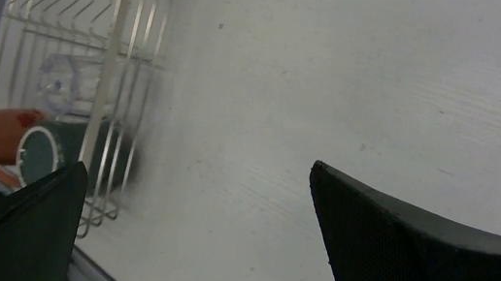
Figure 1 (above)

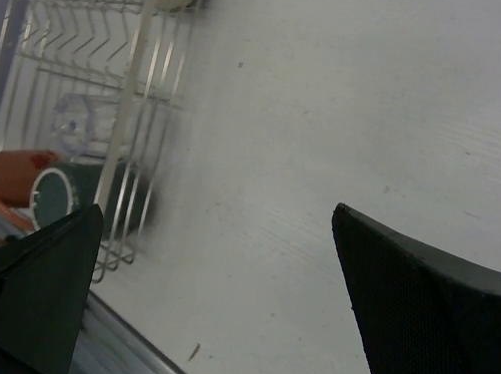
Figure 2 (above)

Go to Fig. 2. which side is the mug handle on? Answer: Left.
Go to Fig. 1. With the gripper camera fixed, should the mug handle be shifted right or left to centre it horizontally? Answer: Right.
